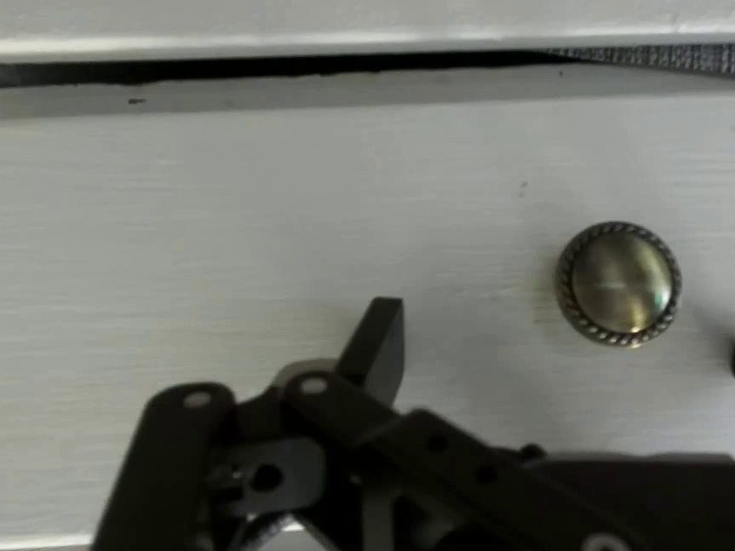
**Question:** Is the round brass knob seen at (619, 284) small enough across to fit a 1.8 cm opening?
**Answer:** No

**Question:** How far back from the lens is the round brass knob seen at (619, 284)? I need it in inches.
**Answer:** 6.0 in

